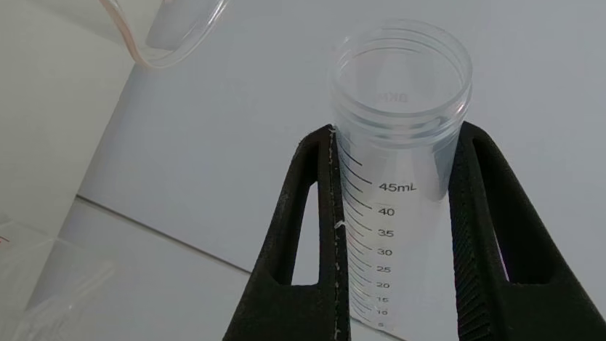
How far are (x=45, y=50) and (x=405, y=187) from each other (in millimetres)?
215

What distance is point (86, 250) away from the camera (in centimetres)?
41.5

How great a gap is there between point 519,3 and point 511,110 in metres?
0.088

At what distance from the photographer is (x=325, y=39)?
0.384 metres

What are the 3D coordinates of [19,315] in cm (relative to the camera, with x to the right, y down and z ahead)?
(-21.6, 11.1, 38.9)

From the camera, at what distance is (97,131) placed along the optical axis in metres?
0.374

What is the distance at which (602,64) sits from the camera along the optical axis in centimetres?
37.2

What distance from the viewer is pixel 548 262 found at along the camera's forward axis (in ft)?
0.343

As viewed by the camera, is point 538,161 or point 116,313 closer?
point 538,161

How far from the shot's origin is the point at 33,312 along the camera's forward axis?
421 mm

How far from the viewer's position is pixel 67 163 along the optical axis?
1.150 ft

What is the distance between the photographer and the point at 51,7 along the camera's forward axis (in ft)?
0.826

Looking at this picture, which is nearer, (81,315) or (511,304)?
(511,304)

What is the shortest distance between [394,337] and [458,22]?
27.5cm

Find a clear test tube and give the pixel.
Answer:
(398, 131)

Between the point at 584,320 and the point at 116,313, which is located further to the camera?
the point at 116,313

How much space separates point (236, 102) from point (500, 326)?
0.329 m

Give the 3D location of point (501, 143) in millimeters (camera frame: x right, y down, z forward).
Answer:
(169, -23, 386)
